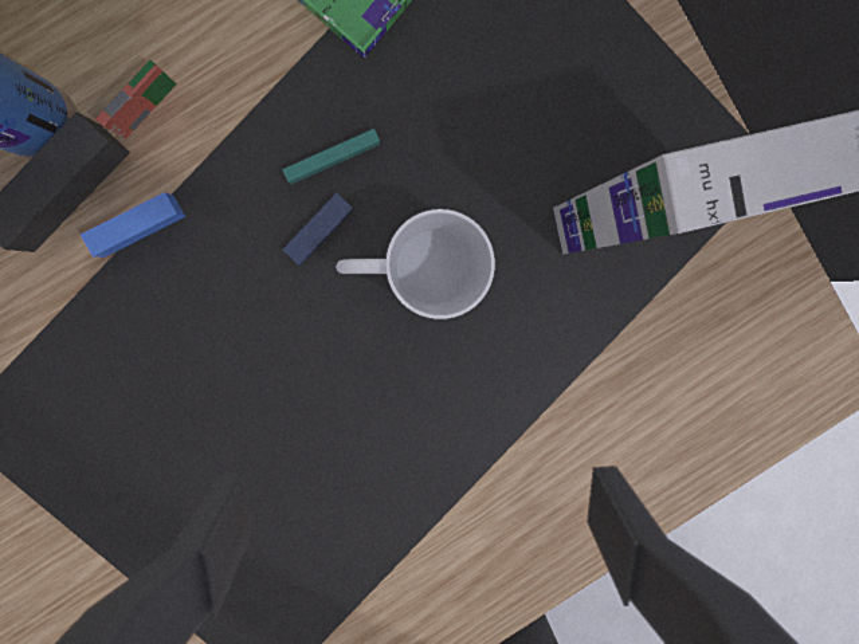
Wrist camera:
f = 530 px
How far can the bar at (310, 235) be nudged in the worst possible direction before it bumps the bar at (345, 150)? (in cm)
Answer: 2.2 centimeters
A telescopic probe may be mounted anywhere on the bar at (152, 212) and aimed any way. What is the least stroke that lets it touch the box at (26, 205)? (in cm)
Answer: 2.3 centimeters
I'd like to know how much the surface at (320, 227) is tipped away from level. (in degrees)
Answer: 1 deg
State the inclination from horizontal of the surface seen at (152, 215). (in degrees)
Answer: 1 deg
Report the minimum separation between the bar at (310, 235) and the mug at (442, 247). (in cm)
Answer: 3.3 centimeters
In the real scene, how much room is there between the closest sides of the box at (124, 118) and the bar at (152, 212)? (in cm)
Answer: 5.5 centimeters
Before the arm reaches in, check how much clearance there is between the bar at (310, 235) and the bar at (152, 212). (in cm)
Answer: 8.3 centimeters
